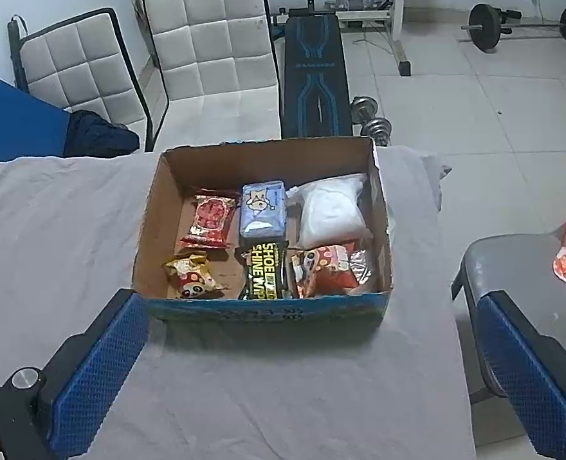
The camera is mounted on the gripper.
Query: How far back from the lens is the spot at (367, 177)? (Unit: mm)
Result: Around 620 millimeters
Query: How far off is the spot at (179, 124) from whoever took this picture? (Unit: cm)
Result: Around 123.3 centimeters
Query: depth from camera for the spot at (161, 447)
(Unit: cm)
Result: Around 46.9 centimeters
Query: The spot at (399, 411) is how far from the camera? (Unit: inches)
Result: Around 18.5 inches
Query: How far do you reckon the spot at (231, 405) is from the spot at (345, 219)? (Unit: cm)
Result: Around 30.4 centimeters
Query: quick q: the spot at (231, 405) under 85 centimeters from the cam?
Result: Yep
